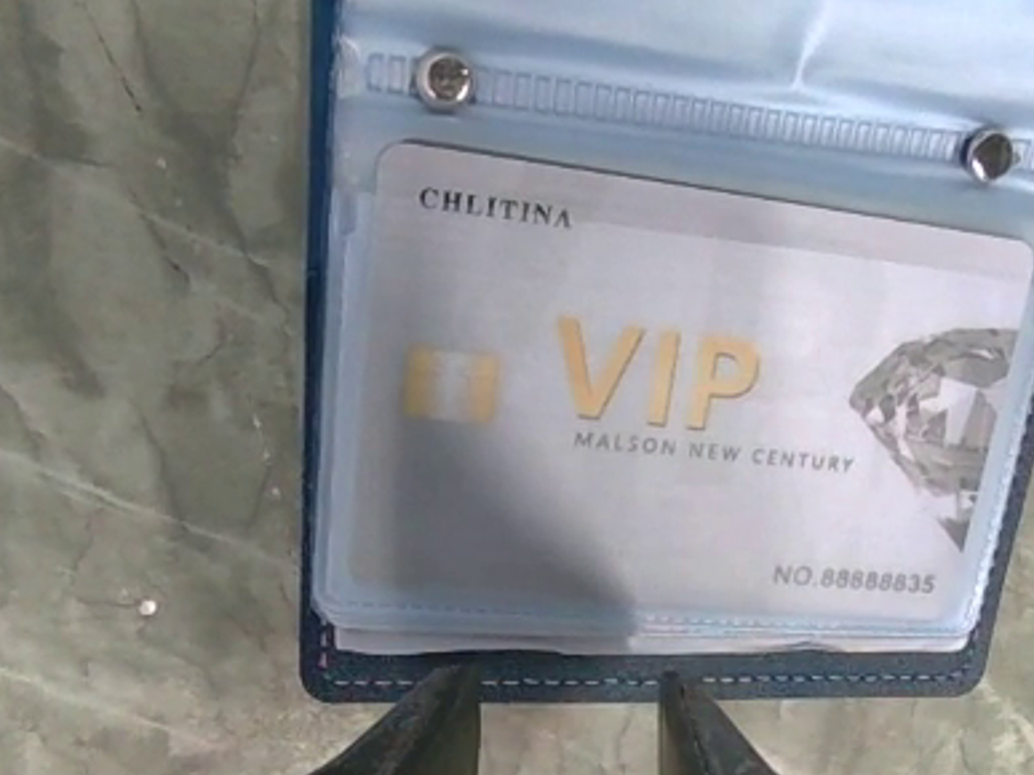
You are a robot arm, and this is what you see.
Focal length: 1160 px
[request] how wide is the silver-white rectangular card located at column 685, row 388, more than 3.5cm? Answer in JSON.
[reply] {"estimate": true}
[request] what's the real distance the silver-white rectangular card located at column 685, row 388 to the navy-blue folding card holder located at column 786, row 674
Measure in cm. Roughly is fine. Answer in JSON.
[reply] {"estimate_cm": 5}
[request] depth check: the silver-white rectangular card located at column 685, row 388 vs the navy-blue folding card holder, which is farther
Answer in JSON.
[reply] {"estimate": "navy-blue folding card holder"}
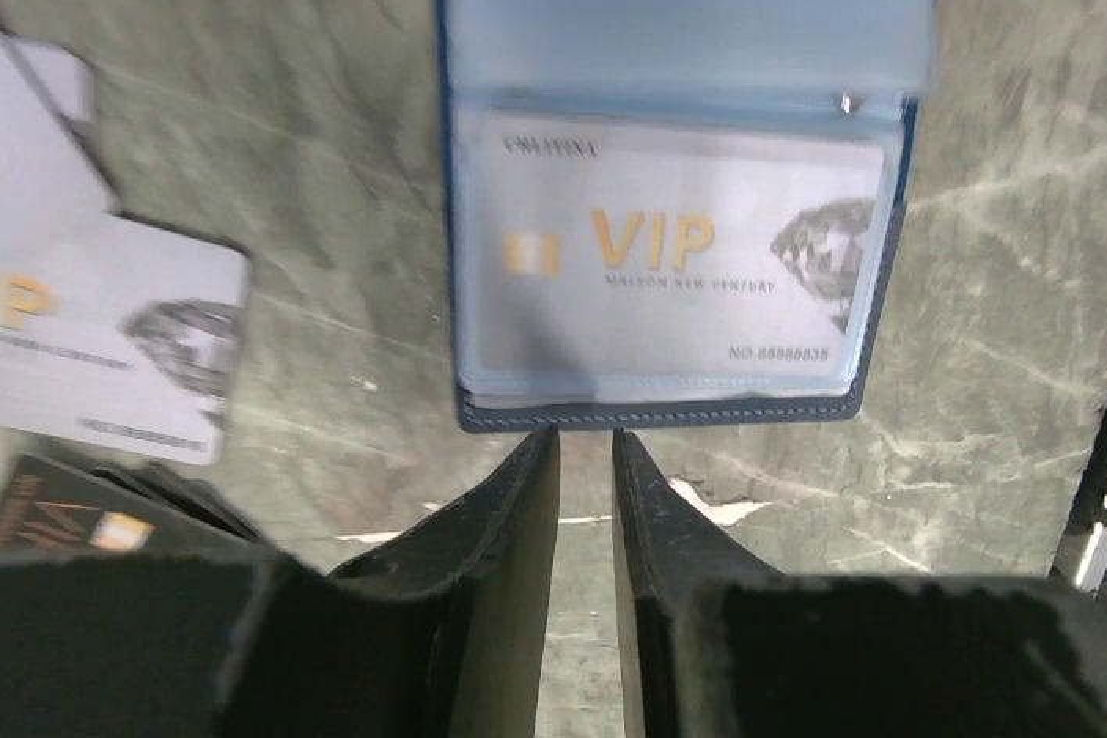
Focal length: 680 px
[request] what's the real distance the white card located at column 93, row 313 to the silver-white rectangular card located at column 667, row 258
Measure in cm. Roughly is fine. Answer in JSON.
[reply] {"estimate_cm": 12}
